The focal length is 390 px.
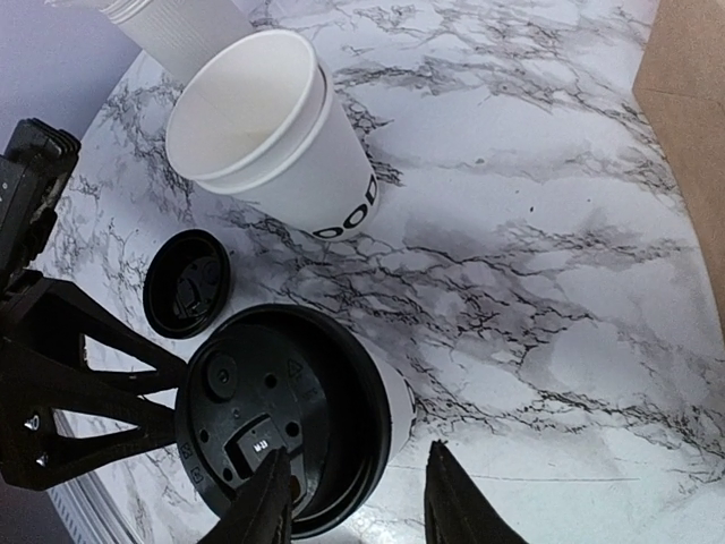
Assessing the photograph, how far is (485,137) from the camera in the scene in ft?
0.820

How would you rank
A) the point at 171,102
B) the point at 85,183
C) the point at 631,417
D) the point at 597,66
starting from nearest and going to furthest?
the point at 631,417
the point at 597,66
the point at 171,102
the point at 85,183

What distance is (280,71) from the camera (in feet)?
0.637

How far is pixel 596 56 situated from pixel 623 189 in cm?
12.0

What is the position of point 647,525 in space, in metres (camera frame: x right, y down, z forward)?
(0.169, 0.147, 0.145)

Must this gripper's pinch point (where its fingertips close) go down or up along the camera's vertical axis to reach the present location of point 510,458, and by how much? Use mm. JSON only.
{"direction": "down", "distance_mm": 55}

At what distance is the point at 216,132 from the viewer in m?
0.202

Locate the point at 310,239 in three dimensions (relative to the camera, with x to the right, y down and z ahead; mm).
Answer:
(-30, -21, 279)

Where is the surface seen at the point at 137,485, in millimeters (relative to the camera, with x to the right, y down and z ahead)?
(-196, 197, 280)

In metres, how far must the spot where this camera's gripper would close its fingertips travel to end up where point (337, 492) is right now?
0.027

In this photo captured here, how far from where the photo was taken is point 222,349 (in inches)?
5.25

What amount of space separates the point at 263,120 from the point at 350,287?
121mm

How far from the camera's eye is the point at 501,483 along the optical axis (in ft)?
0.616

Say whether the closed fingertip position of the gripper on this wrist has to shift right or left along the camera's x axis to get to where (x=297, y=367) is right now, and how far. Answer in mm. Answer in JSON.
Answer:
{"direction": "left", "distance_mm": 18}

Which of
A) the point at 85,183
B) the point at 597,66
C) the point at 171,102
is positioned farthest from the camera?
the point at 85,183

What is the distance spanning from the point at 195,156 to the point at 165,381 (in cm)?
11.3

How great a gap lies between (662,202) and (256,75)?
0.259 metres

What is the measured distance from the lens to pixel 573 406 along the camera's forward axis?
0.185 meters

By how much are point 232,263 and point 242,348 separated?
7.22 inches

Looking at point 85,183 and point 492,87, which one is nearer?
point 492,87

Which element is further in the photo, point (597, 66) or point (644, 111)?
point (597, 66)

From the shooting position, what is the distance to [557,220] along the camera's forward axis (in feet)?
0.713

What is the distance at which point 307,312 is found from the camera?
0.135 m

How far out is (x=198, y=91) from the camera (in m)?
0.189

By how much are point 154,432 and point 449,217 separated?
8.07 inches

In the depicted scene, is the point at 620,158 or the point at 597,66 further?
the point at 597,66

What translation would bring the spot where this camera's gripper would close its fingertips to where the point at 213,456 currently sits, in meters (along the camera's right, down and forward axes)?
(-0.052, 0.016, 0.031)
